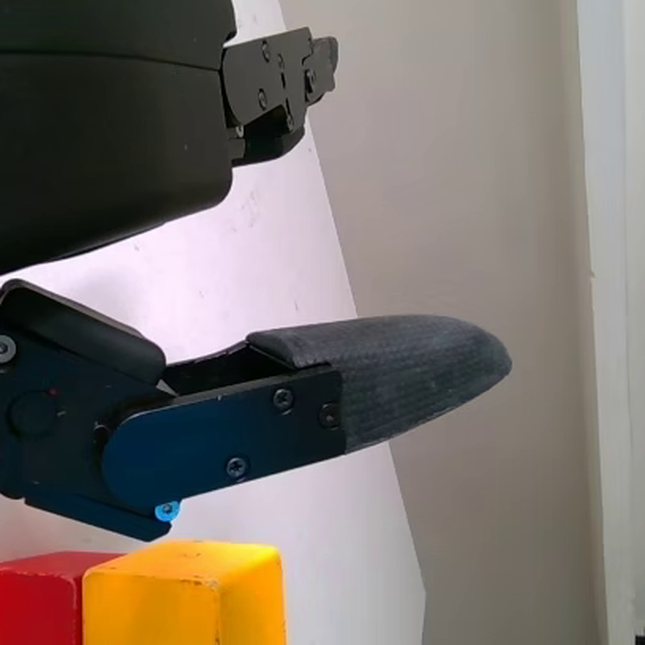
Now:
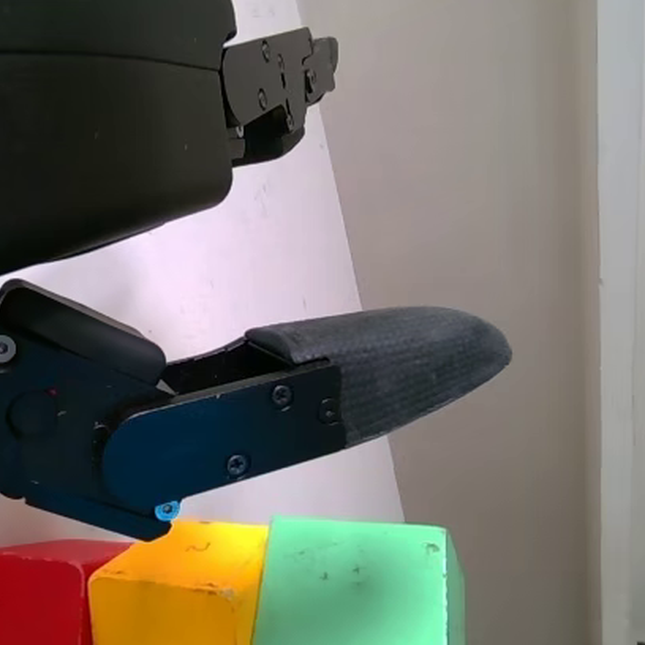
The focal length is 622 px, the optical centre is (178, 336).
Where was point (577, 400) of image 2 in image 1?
[574, 392]
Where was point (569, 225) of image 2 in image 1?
[559, 219]
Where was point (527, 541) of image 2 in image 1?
[530, 532]
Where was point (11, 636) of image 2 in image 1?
out of view
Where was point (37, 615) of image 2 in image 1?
[33, 627]
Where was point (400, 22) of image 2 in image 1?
[383, 26]
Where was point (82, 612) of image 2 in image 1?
[76, 623]
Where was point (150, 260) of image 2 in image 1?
[139, 275]
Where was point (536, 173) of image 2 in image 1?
[524, 169]
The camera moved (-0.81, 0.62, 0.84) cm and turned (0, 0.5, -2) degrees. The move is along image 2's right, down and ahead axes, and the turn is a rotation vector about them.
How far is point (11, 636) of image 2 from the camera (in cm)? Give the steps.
In image 1: out of view, so can't triangulate
Estimated depth ≈ 18.2 cm
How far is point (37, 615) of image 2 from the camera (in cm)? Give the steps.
In image 1: (33, 627)
Lens distortion: small
With the camera's turn undone = (33, 627) rotated by (0, -0.5, 2) degrees = (17, 622)
Shift in x = 17 - 37 = -20 px
Pixels from centre = 17 - 178 = -161 px
Depth = (focal length · move right - pixels from centre · move ahead) / shift = (622 · (-0.81) - (-161) · 0.84) / (-20) = (-503.82 - (-135.24)) / (-20) = -368.58 / (-20) = 18.4 cm
